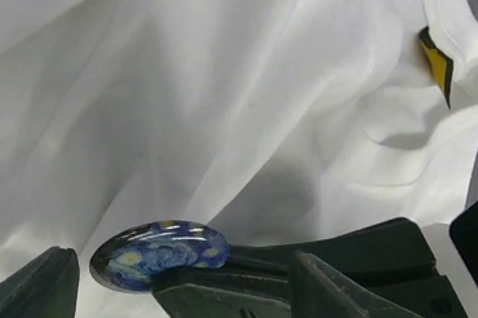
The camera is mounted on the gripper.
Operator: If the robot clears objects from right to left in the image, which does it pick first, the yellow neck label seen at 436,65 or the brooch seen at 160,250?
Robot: The yellow neck label
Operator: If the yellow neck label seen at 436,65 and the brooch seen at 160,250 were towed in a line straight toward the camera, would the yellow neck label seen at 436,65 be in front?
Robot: No
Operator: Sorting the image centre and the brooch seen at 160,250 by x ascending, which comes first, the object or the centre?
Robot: The object
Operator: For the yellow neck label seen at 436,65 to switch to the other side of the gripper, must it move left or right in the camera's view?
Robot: Left
